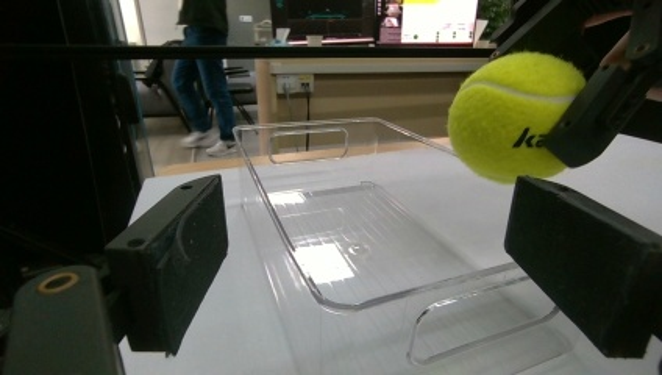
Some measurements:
the spot at (526,132) distance from viewpoint (cm):
16
the spot at (597,55) distance from viewpoint (cm):
19
the spot at (617,57) distance from viewpoint (cm):
15
the spot at (523,41) distance from viewpoint (cm):
20
